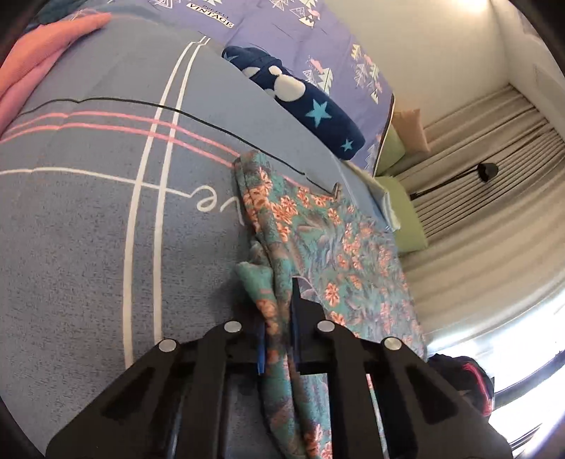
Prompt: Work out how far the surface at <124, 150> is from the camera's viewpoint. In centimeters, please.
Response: 9.0 centimeters

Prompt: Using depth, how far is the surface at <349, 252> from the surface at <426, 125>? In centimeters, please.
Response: 188.1 centimeters

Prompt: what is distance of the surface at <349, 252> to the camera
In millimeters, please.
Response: 226 millimeters

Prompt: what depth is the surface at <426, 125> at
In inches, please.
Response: 54.4 inches

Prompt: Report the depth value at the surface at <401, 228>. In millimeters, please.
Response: 1150 millimeters

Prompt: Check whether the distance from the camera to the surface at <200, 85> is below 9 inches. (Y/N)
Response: Y

